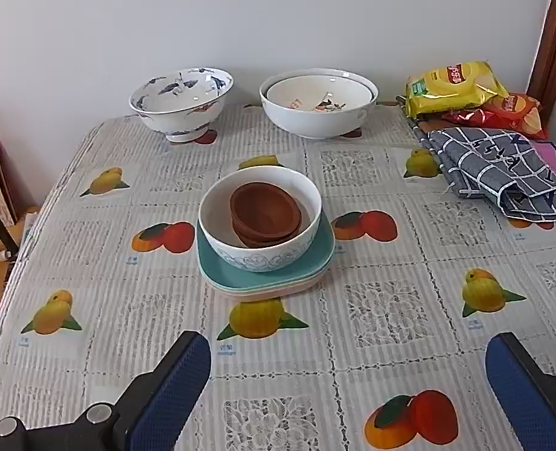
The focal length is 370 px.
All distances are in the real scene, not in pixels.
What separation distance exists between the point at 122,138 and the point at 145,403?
641 millimetres

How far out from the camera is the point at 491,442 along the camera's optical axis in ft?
0.793

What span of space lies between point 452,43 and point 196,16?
505 millimetres

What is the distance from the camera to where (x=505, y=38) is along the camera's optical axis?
61.5cm

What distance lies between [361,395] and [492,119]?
53.1 cm

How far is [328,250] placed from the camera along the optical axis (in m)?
0.365

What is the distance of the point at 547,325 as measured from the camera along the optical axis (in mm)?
314

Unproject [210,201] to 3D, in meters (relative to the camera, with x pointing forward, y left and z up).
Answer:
(0.381, 0.070, 0.025)

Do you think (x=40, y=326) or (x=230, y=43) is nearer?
(x=40, y=326)

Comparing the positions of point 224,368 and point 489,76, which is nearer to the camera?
point 224,368

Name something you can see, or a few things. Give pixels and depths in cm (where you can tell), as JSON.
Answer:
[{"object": "fruit-printed plastic tablecloth", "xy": [415, 298], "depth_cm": 36.1}, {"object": "folded grey checked cloth", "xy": [517, 171]}]

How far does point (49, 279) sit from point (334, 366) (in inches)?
14.15

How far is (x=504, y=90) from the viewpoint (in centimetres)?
51.8

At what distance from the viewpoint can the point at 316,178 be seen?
51.3 cm

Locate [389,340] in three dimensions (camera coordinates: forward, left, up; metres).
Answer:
(0.327, -0.102, -0.109)

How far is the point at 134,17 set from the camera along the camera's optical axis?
58.0 cm

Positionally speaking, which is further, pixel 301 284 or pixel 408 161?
pixel 408 161

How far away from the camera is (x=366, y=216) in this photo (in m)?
0.451
